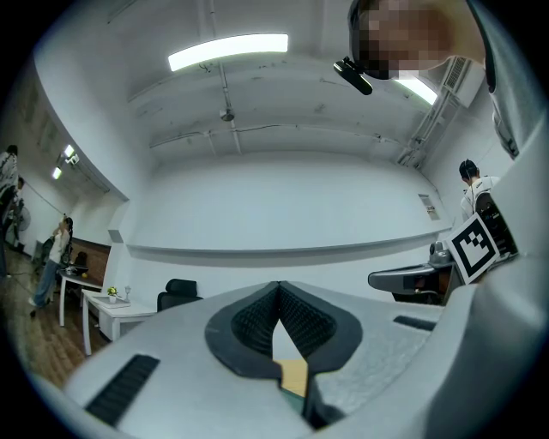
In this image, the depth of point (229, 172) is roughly 5.8 feet.
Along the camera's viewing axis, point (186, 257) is 4.3 feet out.
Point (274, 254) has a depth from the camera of 4.4 feet.
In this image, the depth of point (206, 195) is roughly 5.2 feet.
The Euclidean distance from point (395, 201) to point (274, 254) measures 6.3 feet.
